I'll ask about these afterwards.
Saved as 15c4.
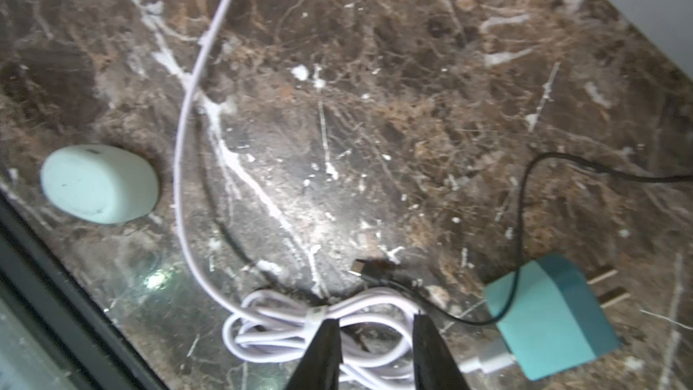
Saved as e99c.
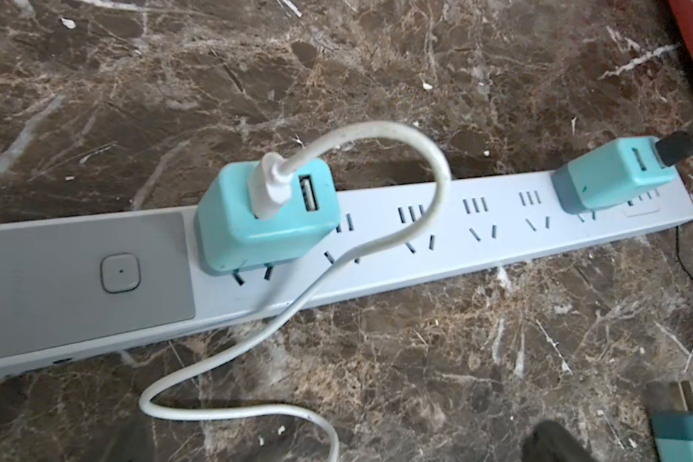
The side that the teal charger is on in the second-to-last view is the right.
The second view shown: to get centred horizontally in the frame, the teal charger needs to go left.
